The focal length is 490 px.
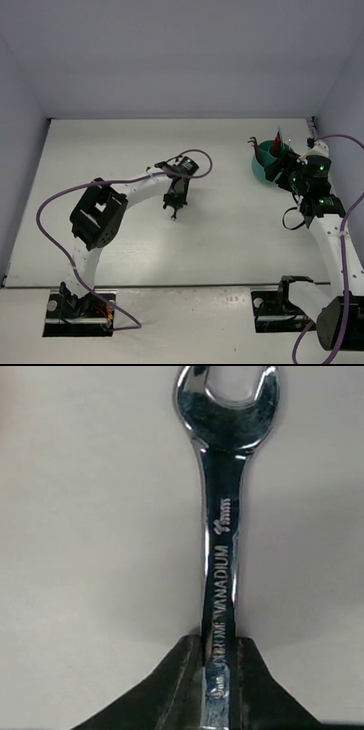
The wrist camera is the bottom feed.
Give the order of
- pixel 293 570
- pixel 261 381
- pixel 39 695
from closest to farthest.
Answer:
pixel 261 381, pixel 293 570, pixel 39 695

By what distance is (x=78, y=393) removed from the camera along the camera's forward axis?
0.117 metres

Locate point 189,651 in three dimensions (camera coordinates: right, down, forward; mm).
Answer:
(2, 28, 130)

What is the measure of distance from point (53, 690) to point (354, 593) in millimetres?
97

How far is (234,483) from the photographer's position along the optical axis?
0.120 metres

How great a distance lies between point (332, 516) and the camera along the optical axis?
12.4 centimetres

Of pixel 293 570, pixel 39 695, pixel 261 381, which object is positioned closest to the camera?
pixel 261 381

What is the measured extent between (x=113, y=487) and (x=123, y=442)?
0.038ft

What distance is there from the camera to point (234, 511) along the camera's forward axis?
12.3cm

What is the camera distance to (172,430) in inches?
4.67

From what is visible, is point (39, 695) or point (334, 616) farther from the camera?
point (39, 695)

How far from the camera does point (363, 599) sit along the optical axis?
0.134 meters

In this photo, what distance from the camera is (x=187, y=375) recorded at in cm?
11.2

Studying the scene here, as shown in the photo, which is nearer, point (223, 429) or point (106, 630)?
point (223, 429)

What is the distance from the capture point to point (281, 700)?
90 millimetres

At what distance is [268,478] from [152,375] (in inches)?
1.40

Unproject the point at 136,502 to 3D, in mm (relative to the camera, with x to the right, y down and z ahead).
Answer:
(-11, -11, 127)

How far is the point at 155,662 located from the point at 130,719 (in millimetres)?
66

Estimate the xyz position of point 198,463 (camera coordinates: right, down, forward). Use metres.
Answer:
(0.004, -0.020, 0.120)

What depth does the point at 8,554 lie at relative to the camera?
13.7 cm

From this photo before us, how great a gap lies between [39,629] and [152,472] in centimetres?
5.9

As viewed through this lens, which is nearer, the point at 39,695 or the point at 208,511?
the point at 208,511

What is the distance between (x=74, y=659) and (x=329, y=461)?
93 millimetres
